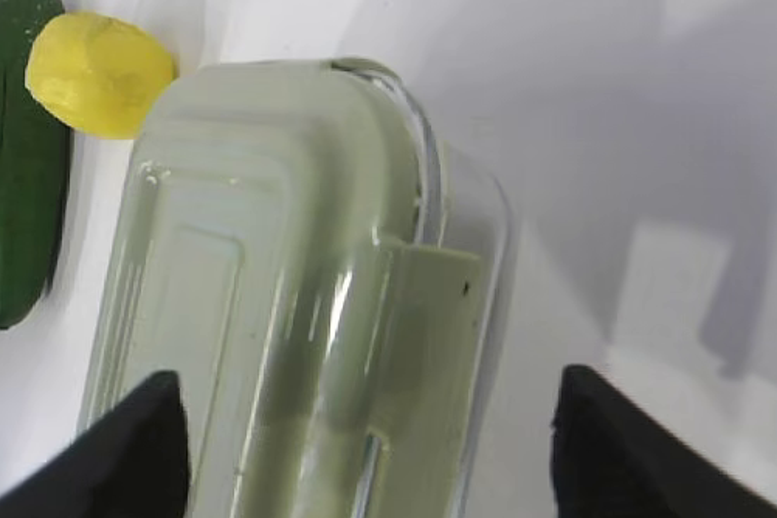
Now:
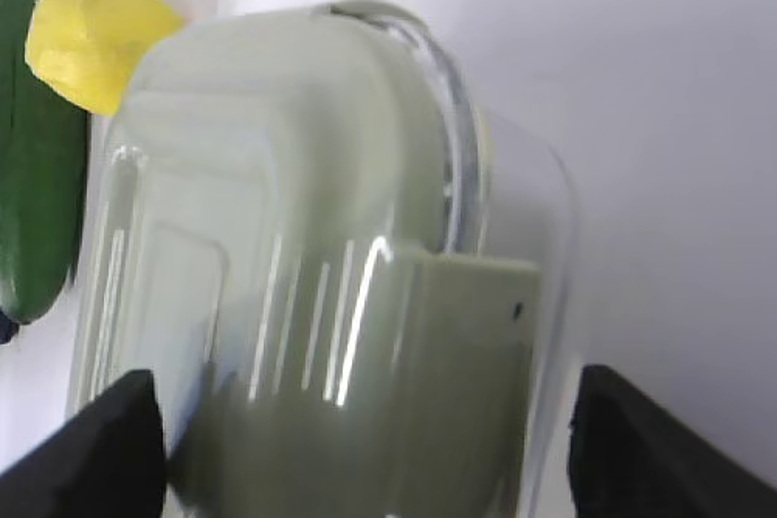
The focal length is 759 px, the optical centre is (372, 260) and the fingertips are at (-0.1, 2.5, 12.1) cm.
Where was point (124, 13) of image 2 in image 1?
[122, 48]
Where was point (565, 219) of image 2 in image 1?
[502, 227]
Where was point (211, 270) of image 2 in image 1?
[230, 261]
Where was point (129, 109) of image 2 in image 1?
[152, 132]
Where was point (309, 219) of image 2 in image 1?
[315, 221]
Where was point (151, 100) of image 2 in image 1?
[175, 126]
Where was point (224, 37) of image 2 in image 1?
[243, 80]
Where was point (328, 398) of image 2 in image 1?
[326, 350]
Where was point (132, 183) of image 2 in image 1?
[154, 193]
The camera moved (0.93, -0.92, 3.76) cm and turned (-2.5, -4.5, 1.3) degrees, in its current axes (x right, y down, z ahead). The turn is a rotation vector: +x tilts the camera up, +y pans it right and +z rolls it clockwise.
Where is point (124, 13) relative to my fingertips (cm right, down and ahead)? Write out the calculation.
Match in image 1: (122, 48)
Lens distortion: small
Without the rotation = (122, 48) rotated by (2.5, 4.5, -1.3) degrees = (179, 22)
Parallax in x = 179 - 124 = 55 px
Pixels from centre = 179 - 372 = -193 px
Depth = (focal length * move right - pixels from centre * move ahead) / parallax = (759 * 0.93 - (-193) * 3.76) / 55 = (705.87 - (-725.68)) / 55 = 1431.55 / 55 = 26.0 cm
Right of the camera = (x - centre x) * depth / focal length = (124 - 372) * 26.0 / 759 = -8.5 cm
Down from the camera = (y - centre y) * depth / focal length = (13 - 260) * 26.0 / 759 = -8.5 cm
From the fingertips = (right, down, depth) - fingertips = (-8.5, -8.5, 26.0) - (-0.1, 2.5, 12.1) = (-8.4, -11.0, 13.9) cm
Between the fingers? no
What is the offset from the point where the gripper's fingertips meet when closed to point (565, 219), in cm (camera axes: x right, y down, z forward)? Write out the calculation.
Match in image 1: (502, 227)
Lens distortion: small
Without the rotation = (502, 227) rotated by (2.5, 4.5, -1.3) degrees = (564, 189)
Parallax in y = 189 - 219 = -30 px
Pixels from centre = 189 - 260 = -71 px
Depth = (focal length * move down - pixels from centre * move ahead) / parallax = (759 * (-0.92) - (-71) * 3.76) / (-30) = (-698.28 - (-266.96)) / (-30) = -431.32 / (-30) = 14.4 cm
Right of the camera = (x - centre x) * depth / focal length = (565 - 372) * 14.4 / 759 = 3.7 cm
Down from the camera = (y - centre y) * depth / focal length = (219 - 260) * 14.4 / 759 = -0.8 cm
From the fingertips = (right, down, depth) - fingertips = (3.7, -0.8, 14.4) - (-0.1, 2.5, 12.1) = (3.8, -3.3, 2.3) cm
Between the fingers? no
